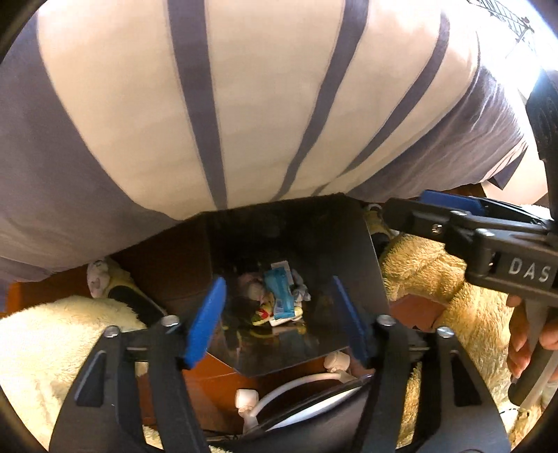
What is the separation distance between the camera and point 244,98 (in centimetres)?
6.7

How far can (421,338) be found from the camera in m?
0.060

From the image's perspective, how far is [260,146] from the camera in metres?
0.100

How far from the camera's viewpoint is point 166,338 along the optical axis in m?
0.061

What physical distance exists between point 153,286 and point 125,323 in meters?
0.148

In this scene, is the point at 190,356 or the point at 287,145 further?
the point at 287,145

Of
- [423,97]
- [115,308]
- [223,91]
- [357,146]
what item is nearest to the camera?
[223,91]

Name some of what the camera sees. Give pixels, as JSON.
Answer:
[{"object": "dark square bin", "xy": [363, 279]}]

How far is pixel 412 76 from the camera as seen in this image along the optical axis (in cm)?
6.9

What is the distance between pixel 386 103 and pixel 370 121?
0.052 feet

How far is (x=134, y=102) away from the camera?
48mm

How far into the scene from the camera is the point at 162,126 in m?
0.063

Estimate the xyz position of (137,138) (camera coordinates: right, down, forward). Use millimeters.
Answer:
(-53, -32, 62)

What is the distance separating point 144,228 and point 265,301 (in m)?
0.289

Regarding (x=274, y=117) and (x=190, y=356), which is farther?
(x=274, y=117)

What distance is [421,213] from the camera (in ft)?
0.312

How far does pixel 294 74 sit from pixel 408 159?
0.159m

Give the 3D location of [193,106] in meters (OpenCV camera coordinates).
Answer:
(-0.030, -0.041, 0.062)
